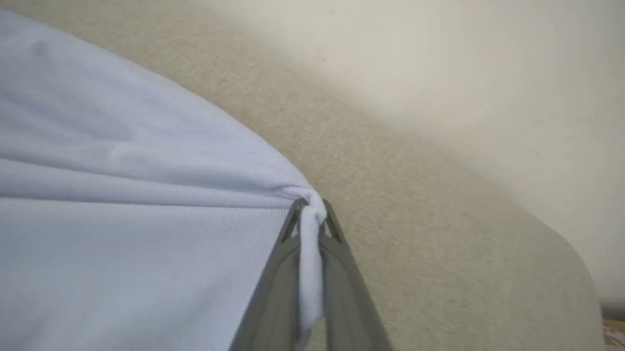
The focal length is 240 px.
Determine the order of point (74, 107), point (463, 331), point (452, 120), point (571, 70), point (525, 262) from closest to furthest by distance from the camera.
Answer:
1. point (74, 107)
2. point (463, 331)
3. point (571, 70)
4. point (525, 262)
5. point (452, 120)

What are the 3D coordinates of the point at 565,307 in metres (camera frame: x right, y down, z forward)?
(0.290, 0.151, 0.254)

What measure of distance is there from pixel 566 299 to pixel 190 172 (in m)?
0.41

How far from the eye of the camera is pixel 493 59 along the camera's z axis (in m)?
0.23

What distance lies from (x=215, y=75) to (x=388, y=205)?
197 mm

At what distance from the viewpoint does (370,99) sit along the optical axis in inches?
13.37

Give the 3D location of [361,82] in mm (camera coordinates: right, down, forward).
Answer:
(69, -125, 323)

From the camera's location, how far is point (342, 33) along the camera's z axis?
276mm

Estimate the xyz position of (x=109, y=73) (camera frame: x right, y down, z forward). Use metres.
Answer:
(-0.132, -0.067, 0.153)

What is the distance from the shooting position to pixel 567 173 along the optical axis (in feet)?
0.99

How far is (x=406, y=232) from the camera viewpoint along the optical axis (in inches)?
8.25

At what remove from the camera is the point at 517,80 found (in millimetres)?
240

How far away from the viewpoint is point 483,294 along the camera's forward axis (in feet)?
0.69

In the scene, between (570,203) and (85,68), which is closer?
(85,68)

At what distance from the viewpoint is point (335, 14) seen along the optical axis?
263mm

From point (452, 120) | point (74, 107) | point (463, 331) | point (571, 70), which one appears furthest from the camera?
point (452, 120)

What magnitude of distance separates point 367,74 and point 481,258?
0.800 ft

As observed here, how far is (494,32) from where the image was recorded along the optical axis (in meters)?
0.21

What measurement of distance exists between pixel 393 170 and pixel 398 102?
0.433 feet

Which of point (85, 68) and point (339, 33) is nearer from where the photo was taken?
point (85, 68)

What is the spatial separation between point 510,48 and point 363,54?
0.15 m

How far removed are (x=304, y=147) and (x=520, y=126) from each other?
10.56 inches

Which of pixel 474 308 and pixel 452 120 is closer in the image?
pixel 474 308
